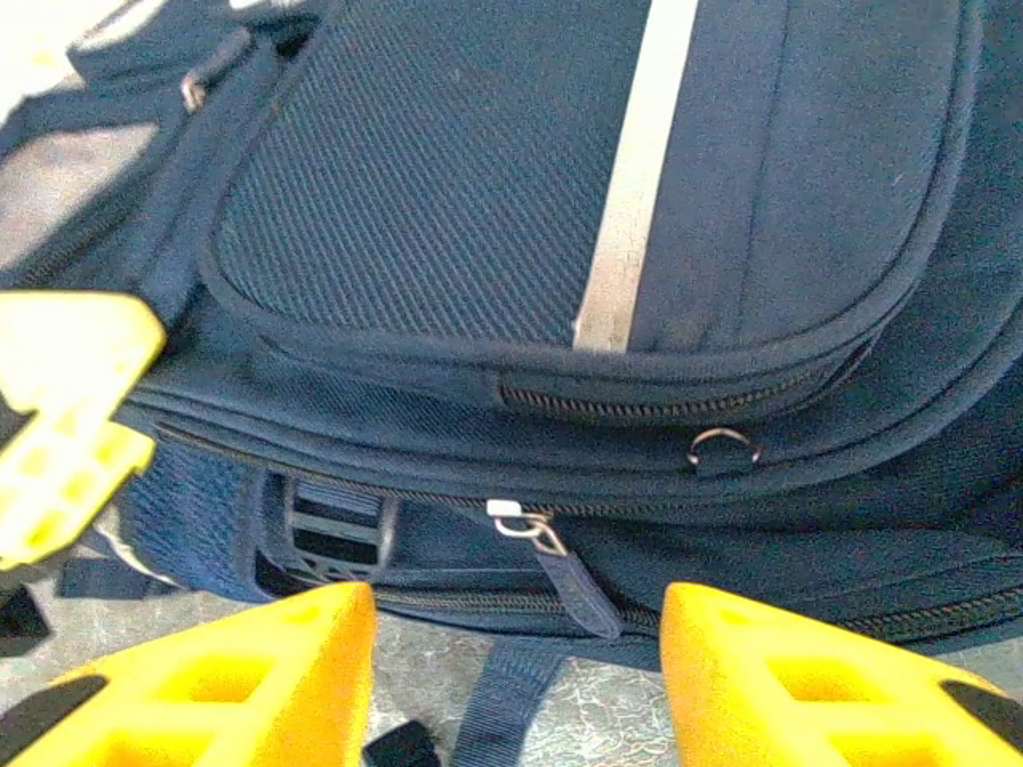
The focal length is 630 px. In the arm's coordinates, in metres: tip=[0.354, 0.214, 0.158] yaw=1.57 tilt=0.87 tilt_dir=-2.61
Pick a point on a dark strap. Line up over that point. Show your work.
Dark strap: pixel (517, 678)
Where the gripper would land: (651, 591)
Error right in the picture ≈ -0.083 m
Error up in the picture ≈ -0.038 m
Picture right, in the arm's axes = (cos(yaw), sin(yaw)) = (cos(1.57), sin(1.57)) = (0.001, 1.000)
Picture up, in the arm's axes = (-sin(yaw), cos(yaw)) = (-1.000, 0.001)
Move = error right × picture right + error up × picture up = -0.083 × (0.001, 1.000) + (-0.038) × (-1.000, 0.001) = (0.038, -0.083) m
Goal = tip + move = (0.354, 0.214) + (0.038, -0.083) = (0.392, 0.131) m
Length of the move = √(0.038² + (-0.083)²) = 0.091 m
Lined up already (within 0.02 m)? 0.091 ≥ 0.02, so no
